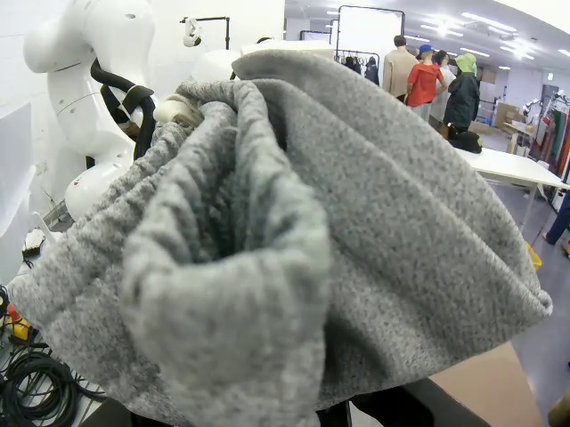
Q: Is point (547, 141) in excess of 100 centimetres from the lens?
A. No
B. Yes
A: B
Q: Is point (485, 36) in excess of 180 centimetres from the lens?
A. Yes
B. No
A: A
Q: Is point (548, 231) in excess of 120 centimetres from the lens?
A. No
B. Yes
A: B
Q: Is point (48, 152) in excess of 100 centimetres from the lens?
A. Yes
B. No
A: A
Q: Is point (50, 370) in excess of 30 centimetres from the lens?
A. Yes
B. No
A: A
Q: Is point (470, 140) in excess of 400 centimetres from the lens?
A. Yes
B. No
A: B
